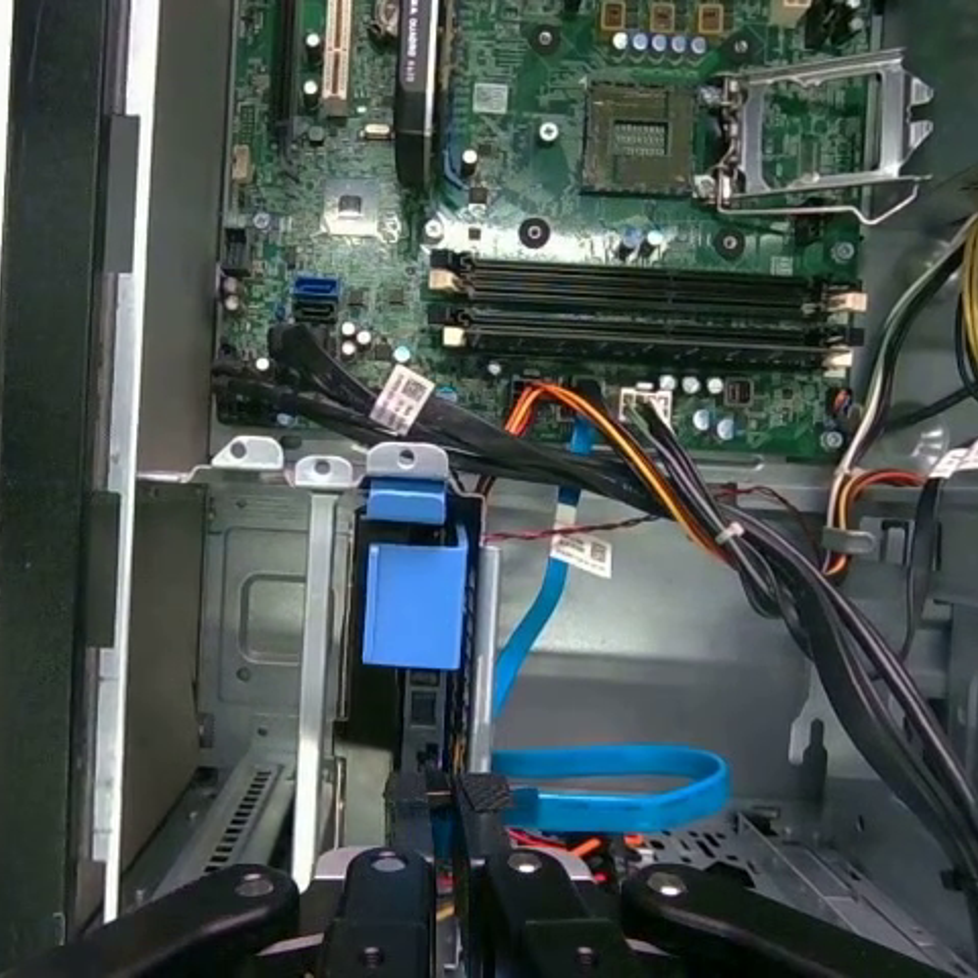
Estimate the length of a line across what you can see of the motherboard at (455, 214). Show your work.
Actual size ≈ 24.5 cm
Opposite edges: (227, 205), (858, 231)
Apparent size = √((858 − 227)² + (231 − 205)²) = 632 px
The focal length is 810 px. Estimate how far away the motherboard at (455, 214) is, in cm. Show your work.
Depth = focal length × actual size ÷ apparent size = 810 × 24.5 ÷ 632 = 31.4 cm
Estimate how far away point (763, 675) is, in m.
0.332
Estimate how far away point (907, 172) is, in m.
0.288
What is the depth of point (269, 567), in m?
0.331
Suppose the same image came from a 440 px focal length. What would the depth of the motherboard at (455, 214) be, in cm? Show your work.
Depth = focal length × actual size ÷ apparent size = 440 × 24.5 ÷ 632 = 17.1 cm
